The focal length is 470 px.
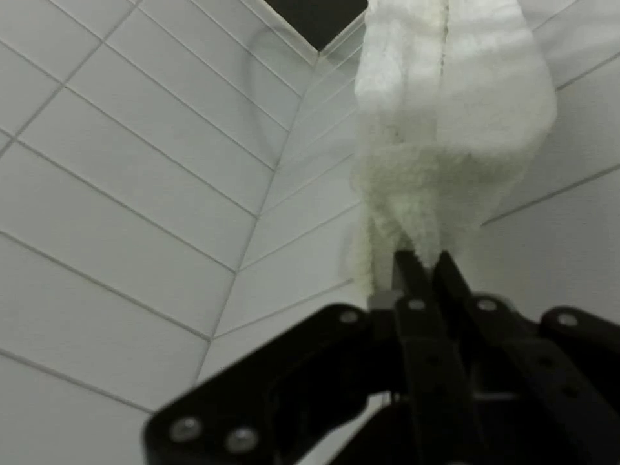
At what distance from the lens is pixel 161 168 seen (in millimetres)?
470

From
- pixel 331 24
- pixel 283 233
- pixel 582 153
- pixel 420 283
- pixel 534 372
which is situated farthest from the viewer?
pixel 331 24

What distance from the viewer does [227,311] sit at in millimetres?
436

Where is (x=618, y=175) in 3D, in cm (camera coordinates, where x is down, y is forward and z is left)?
(-2.4, 18.8, -12.7)

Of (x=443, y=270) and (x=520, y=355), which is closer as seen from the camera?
(x=520, y=355)

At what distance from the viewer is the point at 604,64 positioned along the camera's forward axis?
0.752 feet

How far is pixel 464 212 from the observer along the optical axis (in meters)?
0.169

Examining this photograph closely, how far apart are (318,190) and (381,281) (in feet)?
0.843

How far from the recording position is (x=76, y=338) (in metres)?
0.367

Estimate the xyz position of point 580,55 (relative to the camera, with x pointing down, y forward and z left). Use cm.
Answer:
(-9.6, 24.7, -14.6)

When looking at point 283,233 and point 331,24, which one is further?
point 331,24

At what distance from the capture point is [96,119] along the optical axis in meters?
0.446

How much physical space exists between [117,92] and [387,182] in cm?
39.0

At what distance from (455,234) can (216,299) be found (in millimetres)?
322

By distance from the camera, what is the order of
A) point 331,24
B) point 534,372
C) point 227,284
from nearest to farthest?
point 534,372 < point 227,284 < point 331,24

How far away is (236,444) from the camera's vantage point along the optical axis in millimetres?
85

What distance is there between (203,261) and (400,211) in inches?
12.73

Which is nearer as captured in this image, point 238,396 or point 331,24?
point 238,396

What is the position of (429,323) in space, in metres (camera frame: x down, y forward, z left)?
(0.022, 0.115, -0.030)

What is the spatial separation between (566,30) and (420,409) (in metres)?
0.276

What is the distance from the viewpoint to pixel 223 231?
1.596 feet

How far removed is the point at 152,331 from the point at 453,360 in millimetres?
353

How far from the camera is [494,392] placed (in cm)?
10.2
